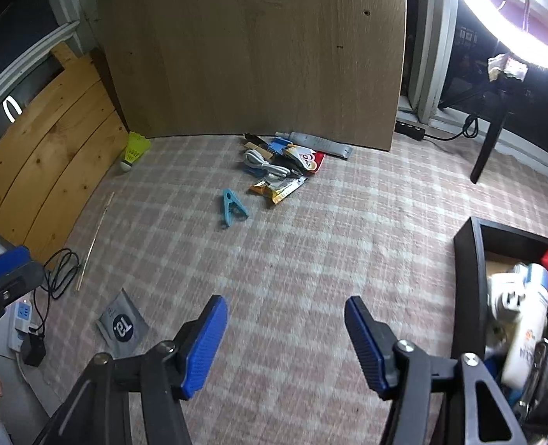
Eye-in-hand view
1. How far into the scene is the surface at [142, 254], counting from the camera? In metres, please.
0.298 m.
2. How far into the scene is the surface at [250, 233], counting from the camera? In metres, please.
0.284 m.
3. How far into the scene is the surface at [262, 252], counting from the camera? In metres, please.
0.268 m.
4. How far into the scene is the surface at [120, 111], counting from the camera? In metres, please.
0.437 m.
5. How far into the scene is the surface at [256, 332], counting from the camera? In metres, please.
0.221 m.
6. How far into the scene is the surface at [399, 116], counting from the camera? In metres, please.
0.364 m.
